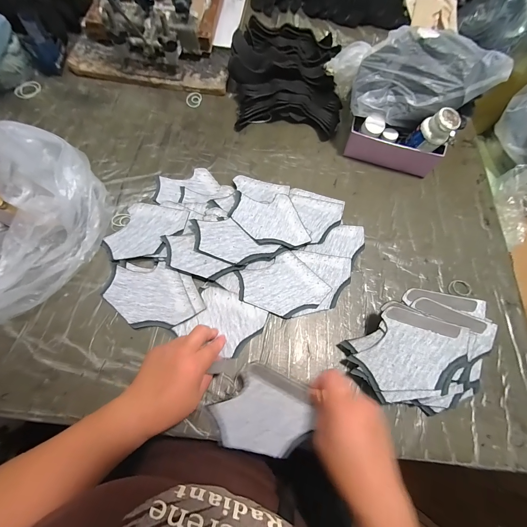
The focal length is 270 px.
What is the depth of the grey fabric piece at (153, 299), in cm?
41.1
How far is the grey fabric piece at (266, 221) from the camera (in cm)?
46.0
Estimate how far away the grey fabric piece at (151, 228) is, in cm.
44.8
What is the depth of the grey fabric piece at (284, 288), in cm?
42.7
